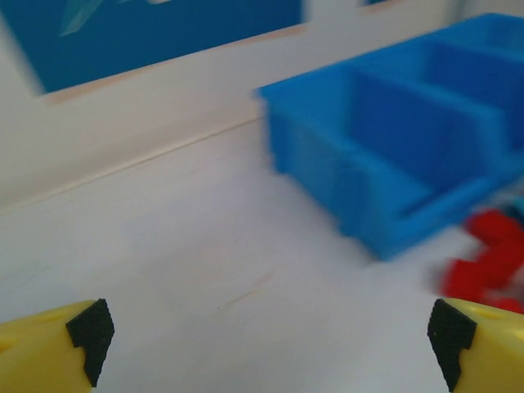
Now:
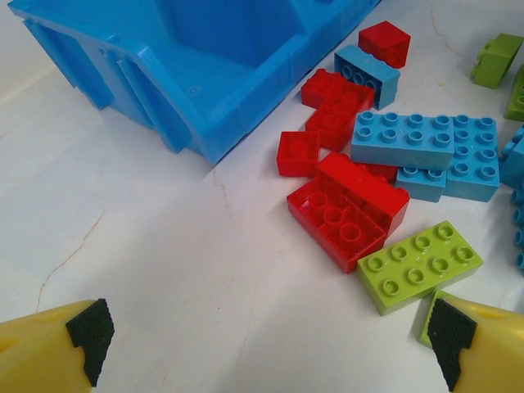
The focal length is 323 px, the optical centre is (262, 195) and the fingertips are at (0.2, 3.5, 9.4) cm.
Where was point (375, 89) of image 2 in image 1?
out of view
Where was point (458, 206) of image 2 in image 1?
out of view
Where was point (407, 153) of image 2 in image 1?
out of view
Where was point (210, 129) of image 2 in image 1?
[400, 238]
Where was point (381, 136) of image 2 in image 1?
out of view
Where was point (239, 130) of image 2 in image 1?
[413, 242]
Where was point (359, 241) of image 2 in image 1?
out of view
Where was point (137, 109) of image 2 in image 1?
[332, 197]
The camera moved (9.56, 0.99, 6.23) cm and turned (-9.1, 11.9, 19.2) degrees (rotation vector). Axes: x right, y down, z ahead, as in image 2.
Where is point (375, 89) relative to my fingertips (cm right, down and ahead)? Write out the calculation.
In image 1: out of view, so can't triangulate
Estimated depth ≈ 28.0 cm
Right of the camera ≈ 9.9 cm
Down from the camera ≈ -9.3 cm
From the fingertips = (right, down, depth) - fingertips = (9.9, -9.3, 28.0) - (0.2, 3.5, 9.4) = (9.7, -12.8, 18.6) cm
Between the fingers? no
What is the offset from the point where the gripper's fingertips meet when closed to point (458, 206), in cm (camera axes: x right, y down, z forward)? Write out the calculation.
In image 1: out of view, so can't triangulate
Estimated depth ≈ 22.4 cm
Right of the camera ≈ 13.8 cm
Down from the camera ≈ 0.8 cm
From the fingertips = (right, down, depth) - fingertips = (13.8, 0.8, 22.4) - (0.2, 3.5, 9.4) = (13.6, -2.7, 13.0) cm
Between the fingers? no
